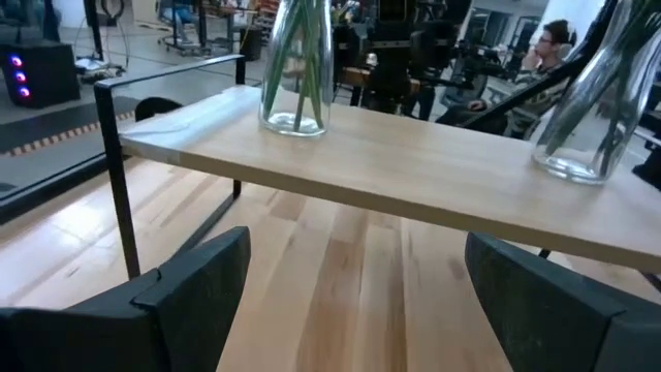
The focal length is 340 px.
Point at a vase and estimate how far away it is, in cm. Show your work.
Location: (296, 93)
Edges: (267, 62), (332, 70)
Apparent size = √((332 − 267)² + (70 − 62)²) = 65 px
Real size ≈ 5.0 cm
Distance from the camera = focal length × real size / apparent size = 340 × 5.0 / 65 = 26.2 cm
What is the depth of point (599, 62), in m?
0.246
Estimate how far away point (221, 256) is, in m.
0.084
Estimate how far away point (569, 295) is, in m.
0.067
